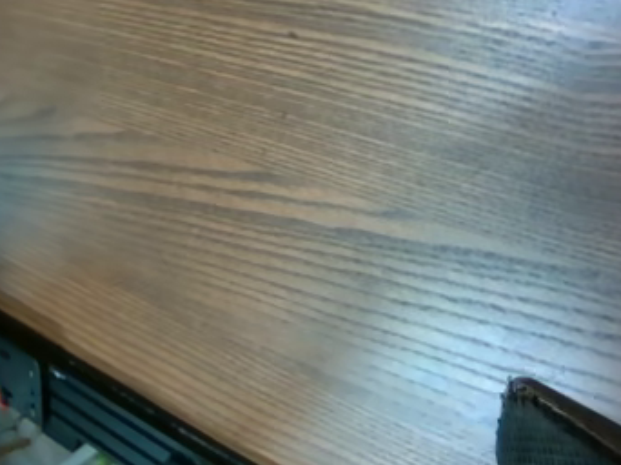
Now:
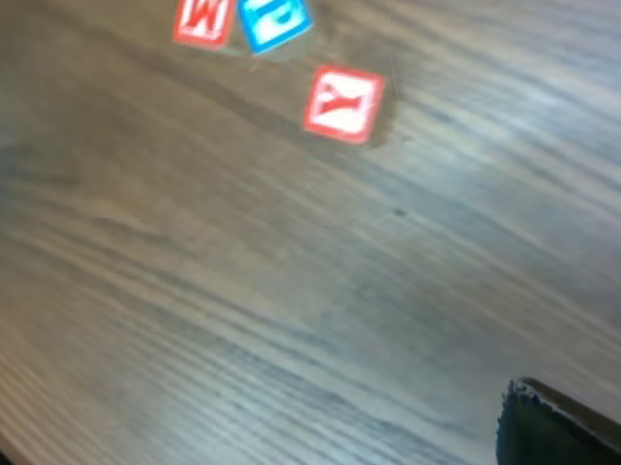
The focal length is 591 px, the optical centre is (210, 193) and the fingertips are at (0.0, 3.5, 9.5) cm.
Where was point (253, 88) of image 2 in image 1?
out of view
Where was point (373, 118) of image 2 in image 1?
out of view
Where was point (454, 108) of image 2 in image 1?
out of view
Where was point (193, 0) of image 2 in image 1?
out of view
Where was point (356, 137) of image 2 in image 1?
out of view
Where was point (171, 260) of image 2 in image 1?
[138, 149]
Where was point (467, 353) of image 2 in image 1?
[383, 142]
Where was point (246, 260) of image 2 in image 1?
[190, 126]
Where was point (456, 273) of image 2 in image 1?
[353, 70]
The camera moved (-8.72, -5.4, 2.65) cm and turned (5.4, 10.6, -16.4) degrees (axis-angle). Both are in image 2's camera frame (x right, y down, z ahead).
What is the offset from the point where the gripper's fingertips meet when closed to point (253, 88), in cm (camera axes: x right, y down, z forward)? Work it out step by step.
In image 1: out of view, so can't triangulate
Estimated depth ≈ 31.3 cm
Right of the camera = (x - centre x) · depth / focal length = (253 - 210) · 31.3 / 591 = 2.3 cm
Down from the camera = (y - centre y) · depth / focal length = (88 - 193) · 31.3 / 591 = -5.6 cm
Offset = (right, down, depth) - fingertips = (2.3, -5.6, 31.3) - (0.0, 3.5, 9.5) = (2.3, -9.1, 21.8) cm
Would the fingertips close on that exact spot? no
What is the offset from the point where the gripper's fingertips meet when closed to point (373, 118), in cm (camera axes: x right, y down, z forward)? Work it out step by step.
In image 1: out of view, so can't triangulate
Estimated depth ≈ 28.3 cm
Right of the camera = (x - centre x) · depth / focal length = (373 - 210) · 28.3 / 591 = 7.8 cm
Down from the camera = (y - centre y) · depth / focal length = (118 - 193) · 28.3 / 591 = -3.6 cm
Offset = (right, down, depth) - fingertips = (7.8, -3.6, 28.3) - (0.0, 3.5, 9.5) = (7.8, -7.1, 18.8) cm
Would the fingertips close on that exact spot? no
